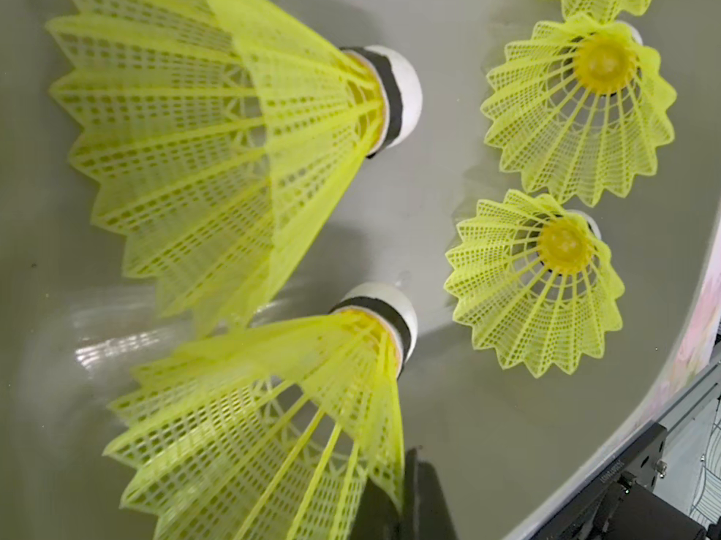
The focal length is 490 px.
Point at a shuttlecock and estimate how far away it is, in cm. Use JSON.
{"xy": [534, 285], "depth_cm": 21.3}
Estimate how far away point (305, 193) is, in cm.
7.9
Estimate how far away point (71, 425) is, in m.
0.111
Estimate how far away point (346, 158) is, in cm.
9.6
